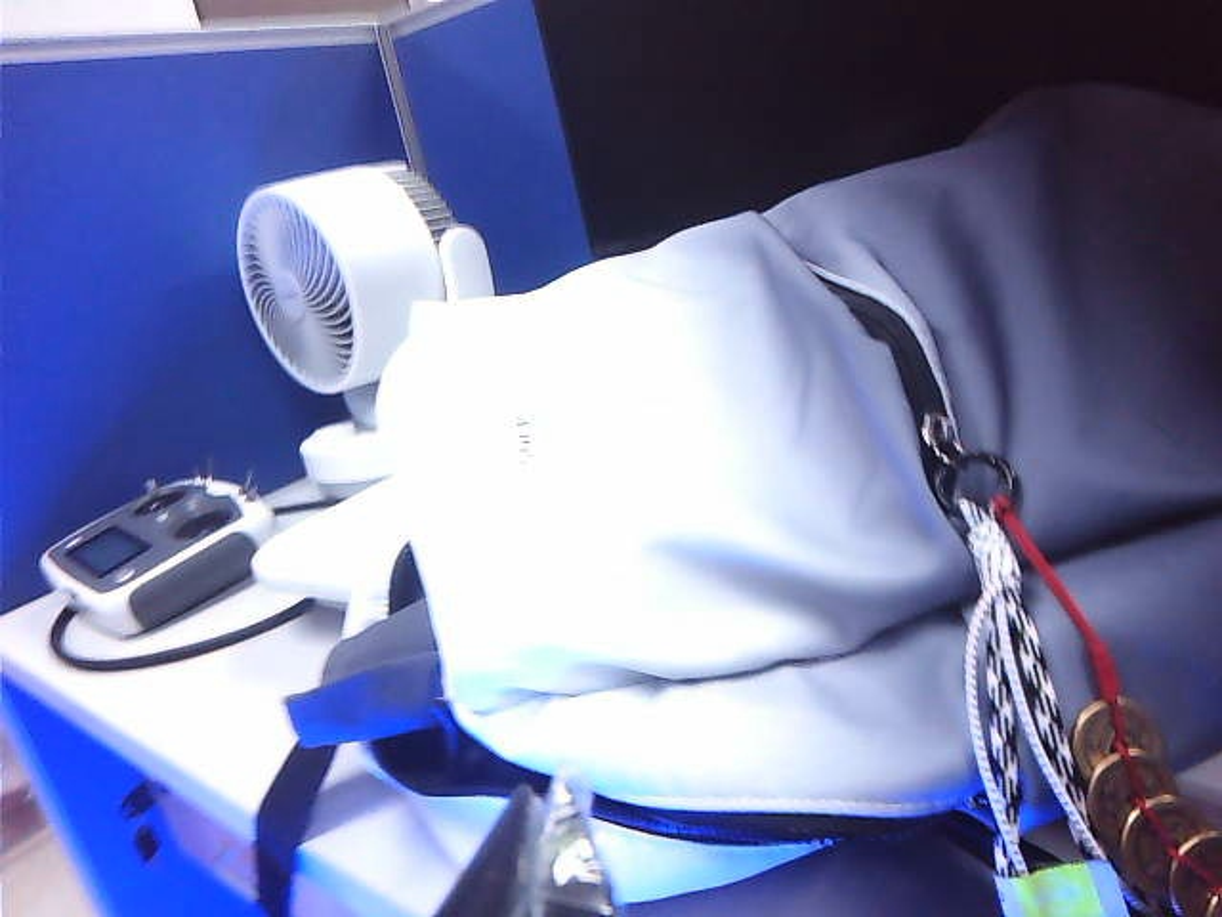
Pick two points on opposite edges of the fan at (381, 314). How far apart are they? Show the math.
Physical size ≈ 23.5 cm
Endpoints: (271, 352), (490, 277)
Apparent size = √((490 - 271)² + (352 - 277)²) = 231 px
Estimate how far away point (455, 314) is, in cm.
43.3
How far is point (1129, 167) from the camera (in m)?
0.328
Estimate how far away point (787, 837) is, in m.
0.252
